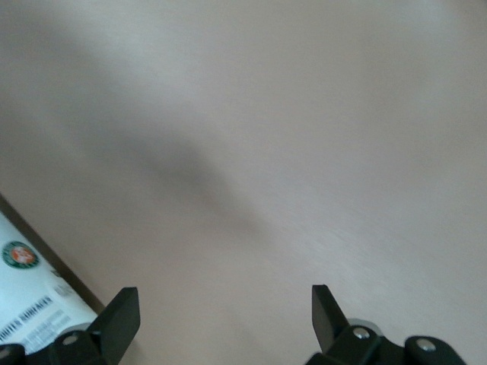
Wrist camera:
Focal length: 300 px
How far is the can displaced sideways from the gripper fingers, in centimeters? left by 13.7 centimeters
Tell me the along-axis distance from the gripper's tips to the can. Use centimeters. 4.6 centimeters
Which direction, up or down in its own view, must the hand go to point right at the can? down
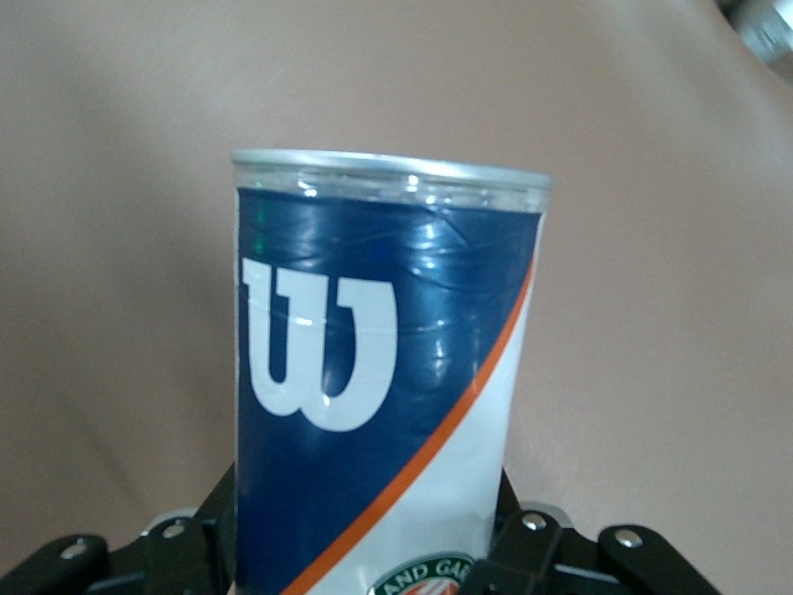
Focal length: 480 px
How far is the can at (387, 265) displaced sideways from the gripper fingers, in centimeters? right by 0.8 centimeters
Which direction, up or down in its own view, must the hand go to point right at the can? up
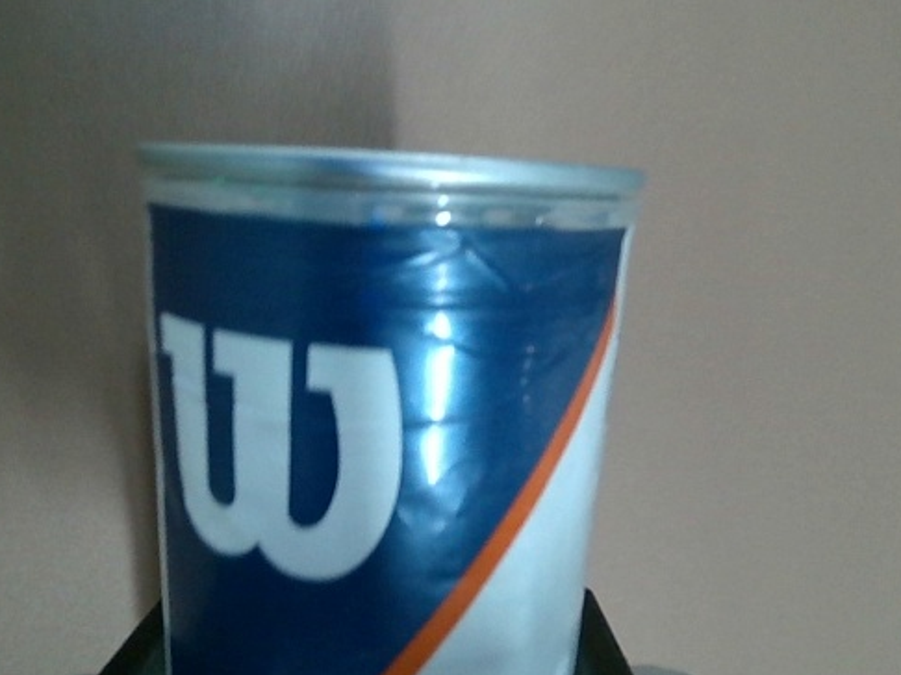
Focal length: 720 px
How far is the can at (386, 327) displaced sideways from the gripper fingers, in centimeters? right by 0.5 centimeters
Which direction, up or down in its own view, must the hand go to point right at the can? up
